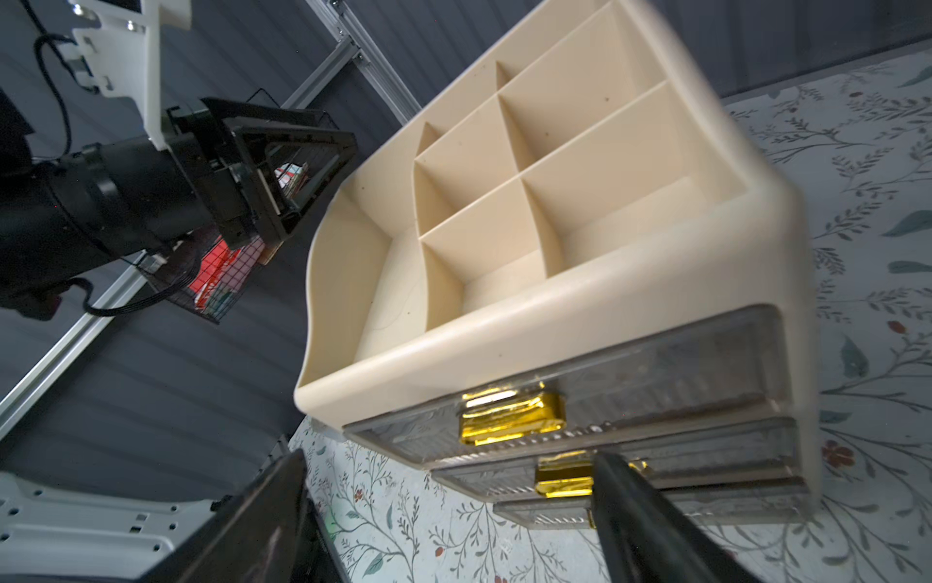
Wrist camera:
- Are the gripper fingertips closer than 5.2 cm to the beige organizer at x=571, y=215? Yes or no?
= no
